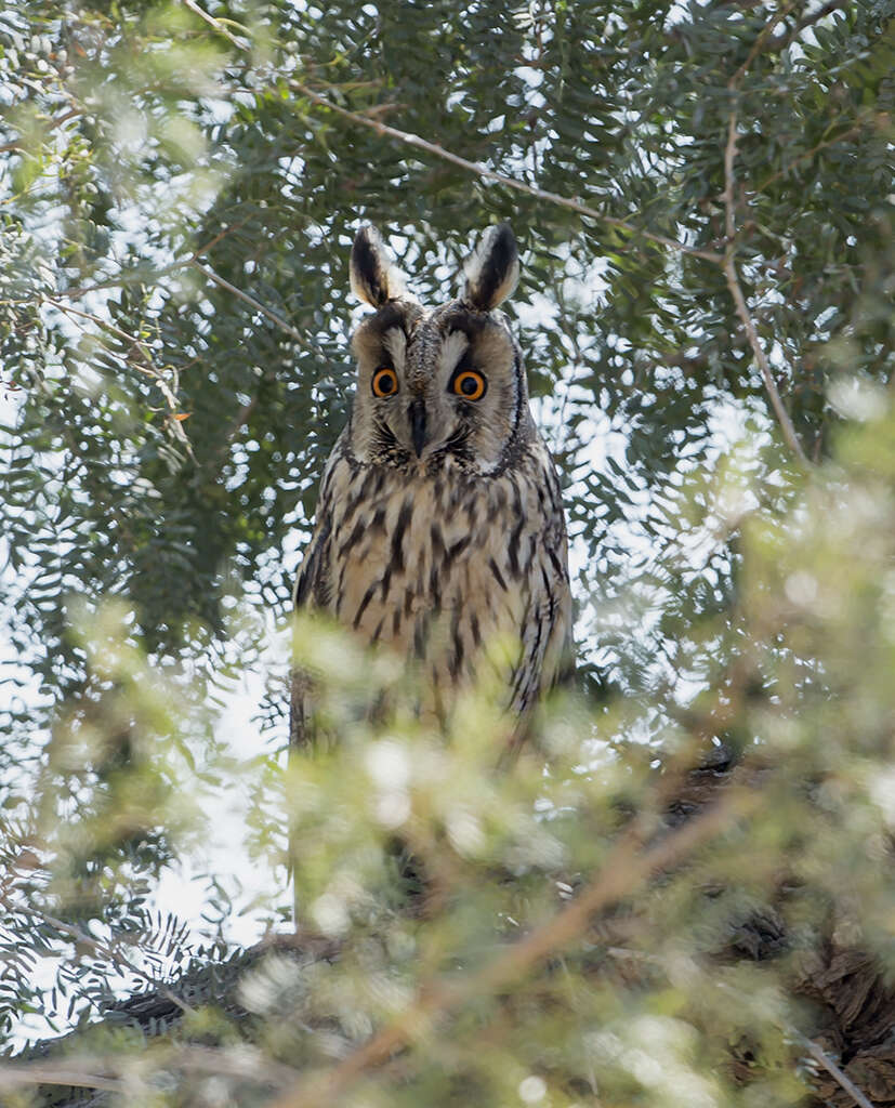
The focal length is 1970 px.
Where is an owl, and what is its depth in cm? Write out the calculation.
Location: (442, 495)
Opposite edges: (371, 228), (446, 716)
Apparent size = √((446 − 371)² + (716 − 228)²) = 494 px
Actual size ≈ 22.0 cm
Depth = focal length × actual size / apparent size = 1970 × 22.0 / 494 = 87.7 cm
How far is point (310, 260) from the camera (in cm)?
85.0
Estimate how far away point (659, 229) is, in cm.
76.1
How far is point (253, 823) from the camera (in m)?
0.521
